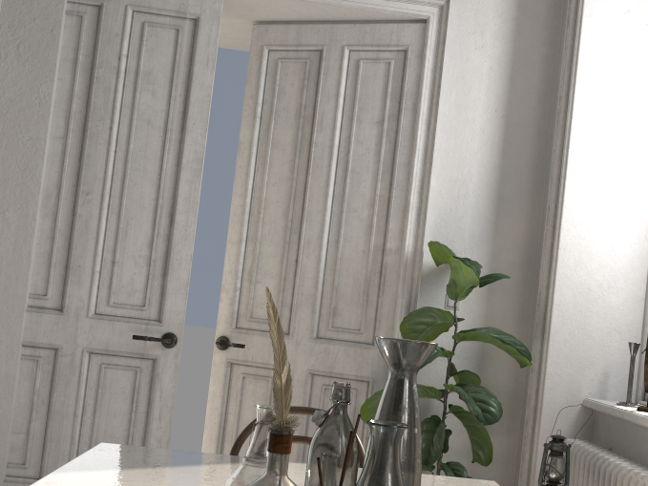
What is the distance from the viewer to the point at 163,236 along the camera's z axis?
4.44m

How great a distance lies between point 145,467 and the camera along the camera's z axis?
2.05 m

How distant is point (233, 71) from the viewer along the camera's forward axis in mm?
43979

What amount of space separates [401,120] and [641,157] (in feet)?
4.08

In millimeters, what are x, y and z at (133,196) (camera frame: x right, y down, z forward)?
(-978, -237, 4454)

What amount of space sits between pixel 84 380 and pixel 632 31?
10.7ft

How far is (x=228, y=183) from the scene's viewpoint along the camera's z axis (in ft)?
150

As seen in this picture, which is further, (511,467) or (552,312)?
(511,467)

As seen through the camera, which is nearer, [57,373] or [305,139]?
[57,373]

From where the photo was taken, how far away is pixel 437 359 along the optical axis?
4.36m

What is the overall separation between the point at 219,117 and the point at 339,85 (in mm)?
40674

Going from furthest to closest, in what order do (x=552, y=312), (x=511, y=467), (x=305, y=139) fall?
(x=305, y=139) → (x=511, y=467) → (x=552, y=312)

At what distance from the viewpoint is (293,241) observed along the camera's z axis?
4.69 meters

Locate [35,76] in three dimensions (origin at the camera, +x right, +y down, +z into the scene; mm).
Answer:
(-1454, -837, 4457)

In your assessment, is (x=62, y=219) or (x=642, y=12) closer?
(x=642, y=12)

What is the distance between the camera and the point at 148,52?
4.52 metres

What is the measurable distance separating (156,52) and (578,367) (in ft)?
8.77

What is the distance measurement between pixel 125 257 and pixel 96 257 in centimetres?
14

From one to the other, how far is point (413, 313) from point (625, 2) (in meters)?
1.86

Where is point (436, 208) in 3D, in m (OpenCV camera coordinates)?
(0.59, -0.18, 4.43)

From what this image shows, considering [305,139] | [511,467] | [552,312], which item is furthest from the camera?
[305,139]

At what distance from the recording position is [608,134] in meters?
4.11

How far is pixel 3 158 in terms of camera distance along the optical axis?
4.42 metres
